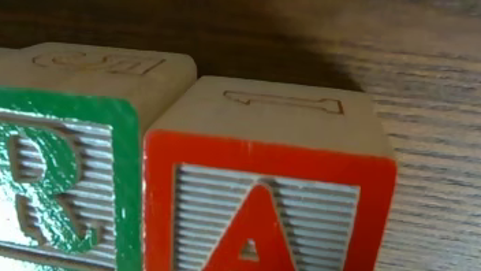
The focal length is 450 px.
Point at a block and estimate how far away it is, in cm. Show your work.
Location: (269, 160)
Edge pixels: (145, 197), (384, 226)
Apparent size = sqrt((384 - 145)^2 + (226 - 197)^2) = 241 px
Actual size: about 3.0 cm
Depth = focal length * actual size / apparent size = 450 * 3.0 / 241 = 5.6 cm
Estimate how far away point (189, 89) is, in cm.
7.0
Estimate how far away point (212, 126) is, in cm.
5.5
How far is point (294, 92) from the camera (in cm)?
7.2
